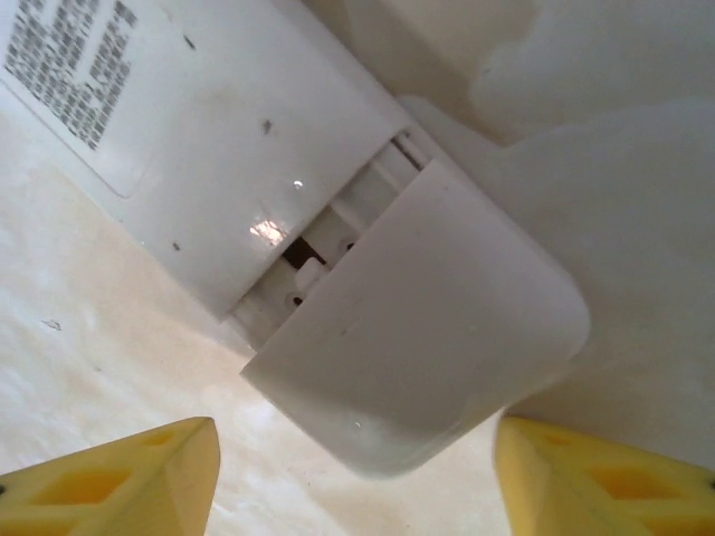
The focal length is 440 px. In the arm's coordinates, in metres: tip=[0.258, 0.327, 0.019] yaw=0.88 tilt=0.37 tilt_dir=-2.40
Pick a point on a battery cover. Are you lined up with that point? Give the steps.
Battery cover: at (425, 336)
Going straight down, the gripper lands at: (360, 438)
Offset right in the picture ≈ 0.014 m
Offset up in the picture ≈ 0.032 m
Picture right, in the arm's axes = (cos(yaw), sin(yaw)) = (cos(0.88), sin(0.88)) = (0.637, 0.771)
Picture up, in the arm's axes = (-sin(yaw), cos(yaw)) = (-0.771, 0.637)
Move = offset right * picture right + offset up * picture up = 0.014 * (0.637, 0.771) + 0.032 * (-0.771, 0.637) = (-0.016, 0.031) m
Goal = tip + move = (0.258, 0.327) + (-0.016, 0.031) = (0.242, 0.358) m
Length of the move = sqrt((-0.016)^2 + 0.031^2) = 0.035 m
Lined up (within 0.02 m)? 0.035 >= 0.02, so no
